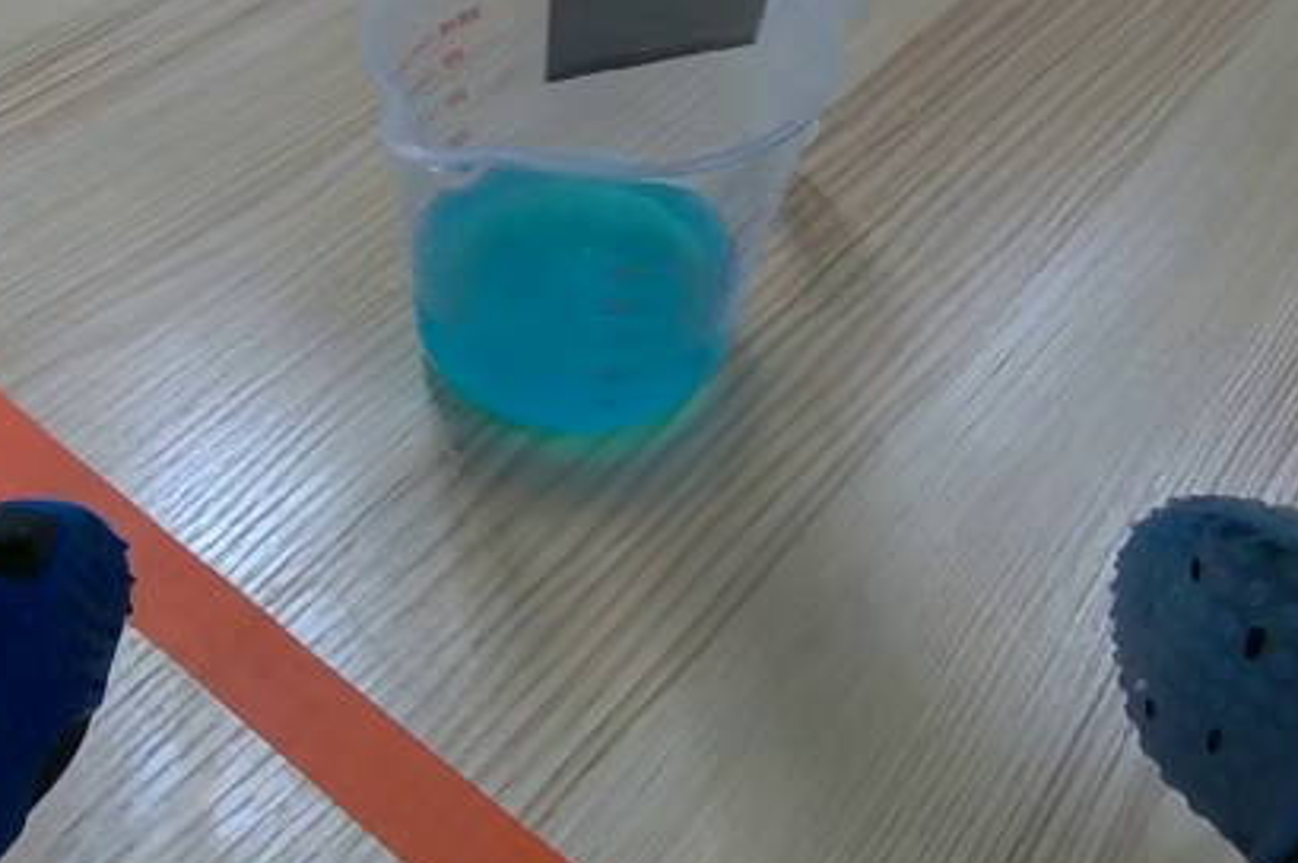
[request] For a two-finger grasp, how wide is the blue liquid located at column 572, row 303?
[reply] roughly 6.9 cm
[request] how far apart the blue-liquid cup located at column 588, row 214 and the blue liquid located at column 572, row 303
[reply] roughly 2.3 cm
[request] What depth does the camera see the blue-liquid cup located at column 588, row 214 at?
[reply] roughly 23.8 cm
